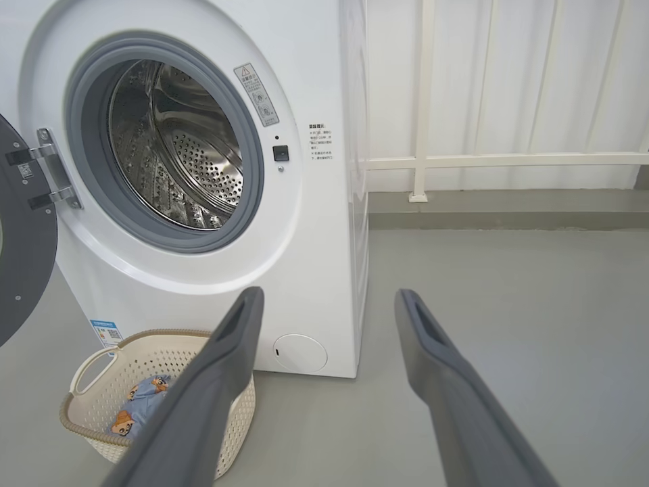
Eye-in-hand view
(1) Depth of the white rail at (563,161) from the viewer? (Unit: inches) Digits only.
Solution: 46.4
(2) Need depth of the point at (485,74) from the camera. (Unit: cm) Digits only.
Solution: 111.8
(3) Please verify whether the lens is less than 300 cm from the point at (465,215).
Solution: yes
